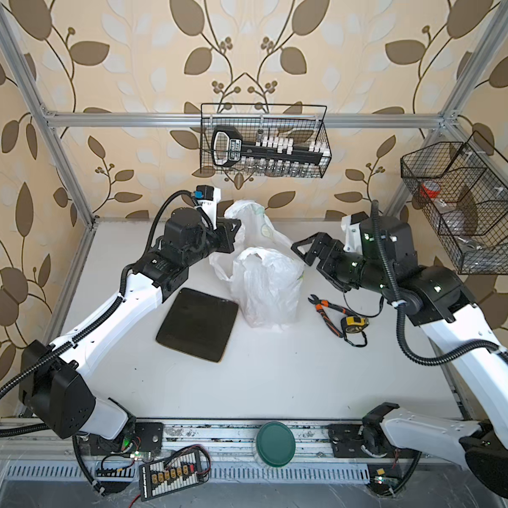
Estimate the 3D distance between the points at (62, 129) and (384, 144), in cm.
103.4
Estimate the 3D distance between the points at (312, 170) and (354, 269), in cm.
43.4
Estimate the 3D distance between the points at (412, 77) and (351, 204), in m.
0.448
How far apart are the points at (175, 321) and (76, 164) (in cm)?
64.7
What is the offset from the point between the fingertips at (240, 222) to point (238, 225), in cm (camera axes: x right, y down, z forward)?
-0.5, 0.6, -1.1
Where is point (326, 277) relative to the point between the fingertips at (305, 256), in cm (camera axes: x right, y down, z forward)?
2.0, 3.9, -7.2
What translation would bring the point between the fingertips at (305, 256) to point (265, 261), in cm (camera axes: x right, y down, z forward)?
-8.6, 1.2, 0.3
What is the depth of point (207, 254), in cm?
64.1
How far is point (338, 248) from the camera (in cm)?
57.4
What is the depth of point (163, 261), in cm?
57.3
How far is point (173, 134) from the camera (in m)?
0.990
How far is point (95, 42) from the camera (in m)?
0.808
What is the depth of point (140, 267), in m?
0.554
